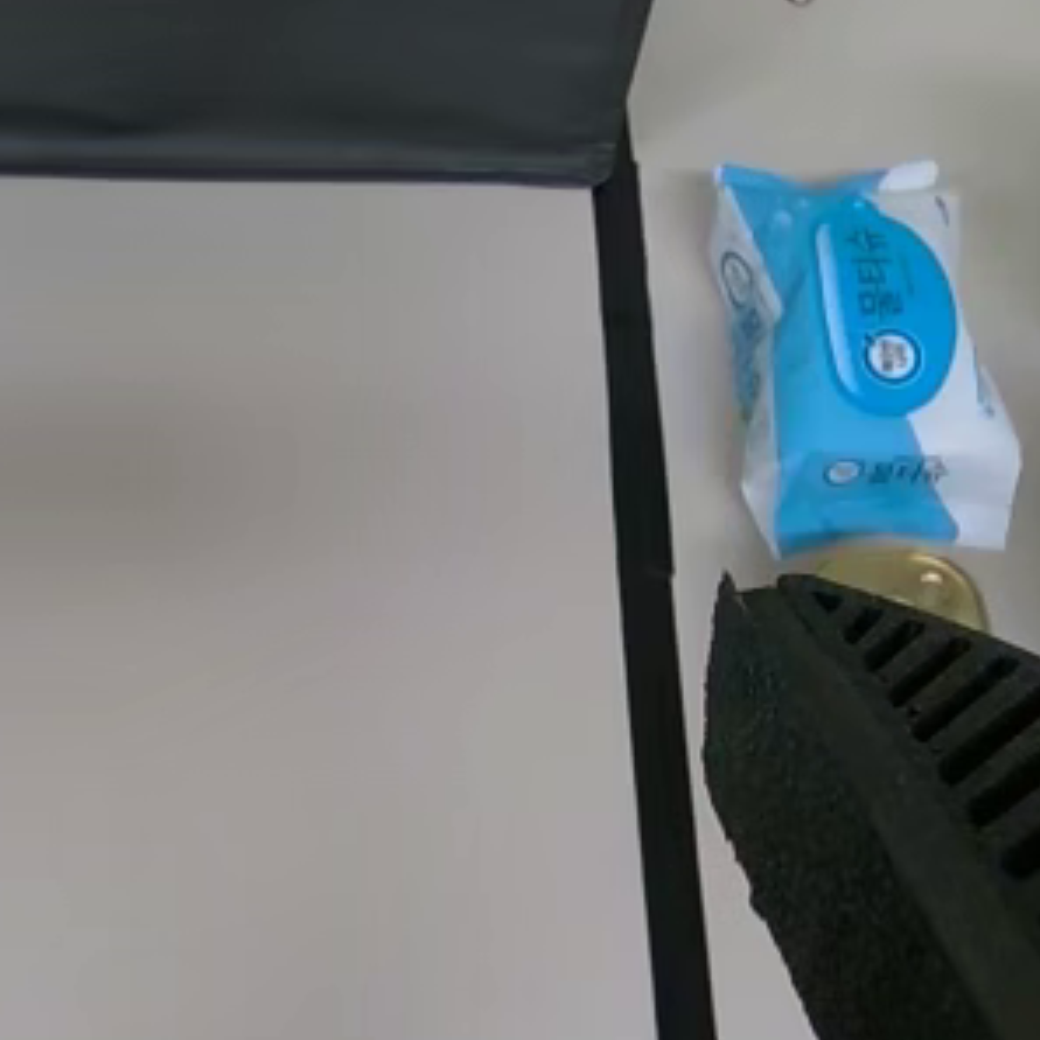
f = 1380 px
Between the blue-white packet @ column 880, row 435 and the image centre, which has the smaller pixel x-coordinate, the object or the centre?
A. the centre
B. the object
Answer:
A.
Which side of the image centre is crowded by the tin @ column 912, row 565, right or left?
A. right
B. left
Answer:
A.
